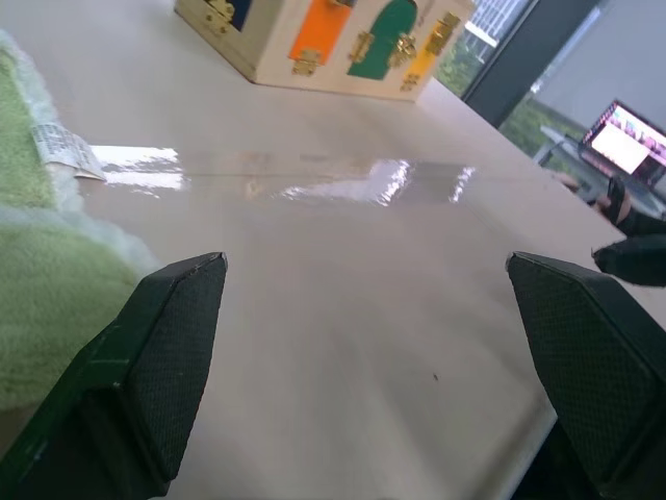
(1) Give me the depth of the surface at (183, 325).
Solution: 7.4 cm
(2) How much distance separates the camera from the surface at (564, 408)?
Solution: 7.7 cm
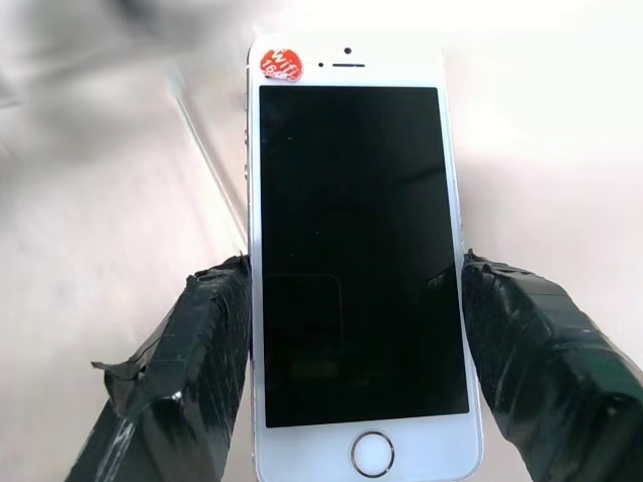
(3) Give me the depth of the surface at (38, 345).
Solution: 14.3 cm
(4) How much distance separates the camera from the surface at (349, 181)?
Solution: 10.4 cm
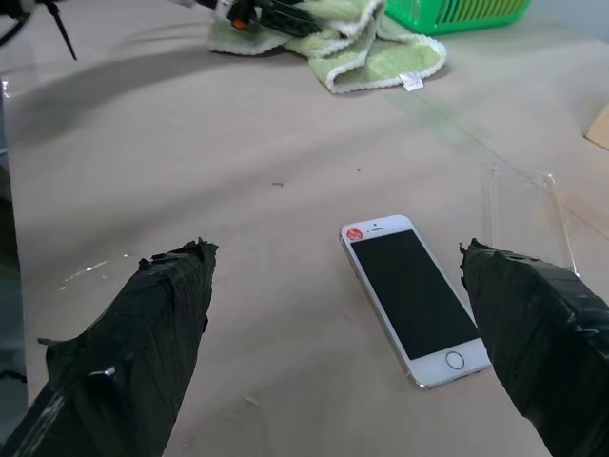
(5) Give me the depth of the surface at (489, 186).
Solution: 30.1 cm
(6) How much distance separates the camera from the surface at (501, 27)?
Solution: 54.8 cm
